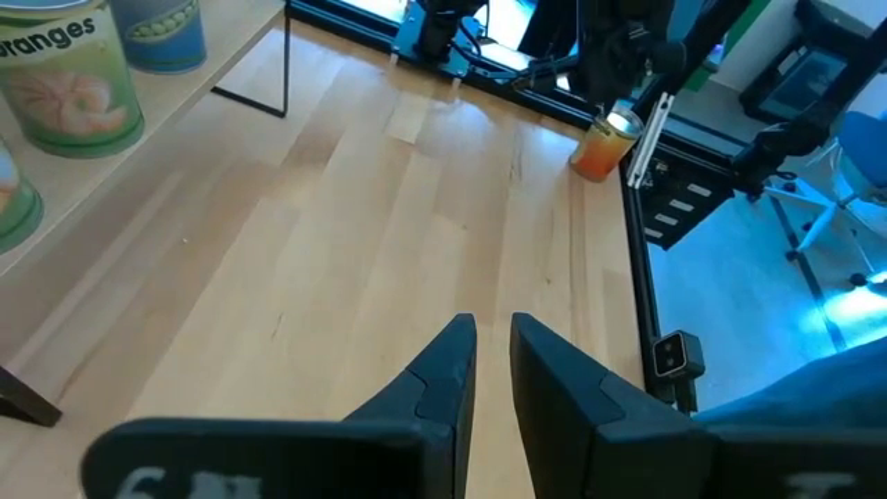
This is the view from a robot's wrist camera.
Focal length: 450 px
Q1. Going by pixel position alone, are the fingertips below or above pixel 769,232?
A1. below

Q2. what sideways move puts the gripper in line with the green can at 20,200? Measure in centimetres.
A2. left by 24.2 cm

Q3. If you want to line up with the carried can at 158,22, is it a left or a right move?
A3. left

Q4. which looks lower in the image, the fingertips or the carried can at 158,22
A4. the fingertips

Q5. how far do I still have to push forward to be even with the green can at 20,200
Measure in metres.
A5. 0.138 m

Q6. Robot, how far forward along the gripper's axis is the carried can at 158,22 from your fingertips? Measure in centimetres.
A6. 26.5 cm

